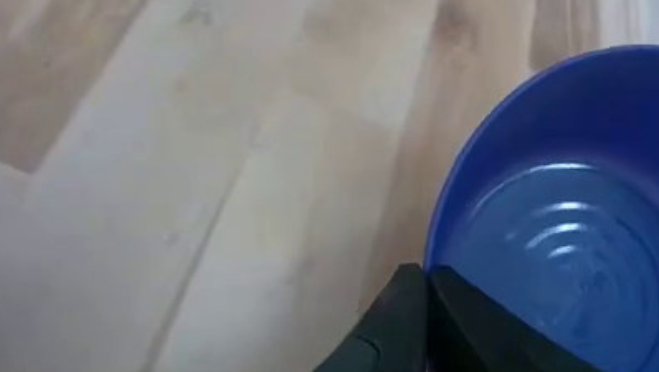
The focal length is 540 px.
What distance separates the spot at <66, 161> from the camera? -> 0.135 metres from the camera.
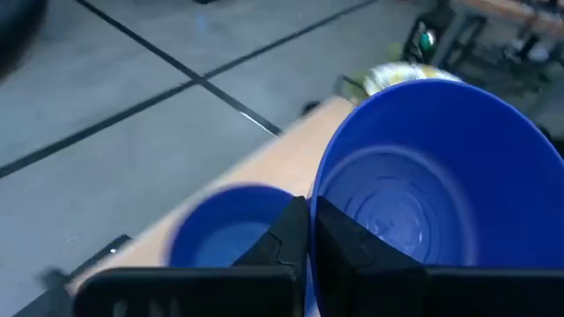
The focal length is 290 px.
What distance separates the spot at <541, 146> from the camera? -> 0.125 metres from the camera.
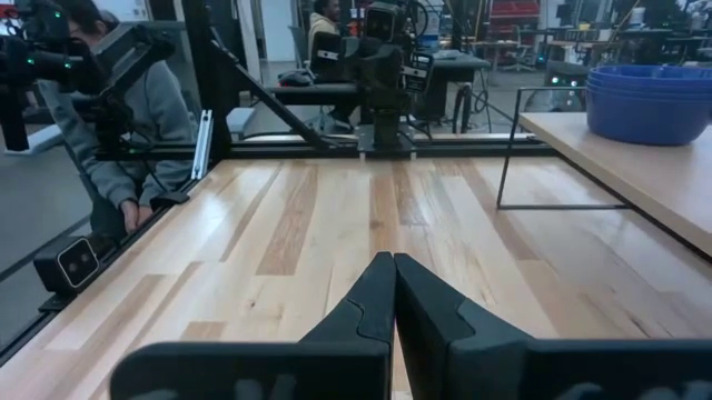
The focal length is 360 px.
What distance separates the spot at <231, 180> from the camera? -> 0.660 metres from the camera.
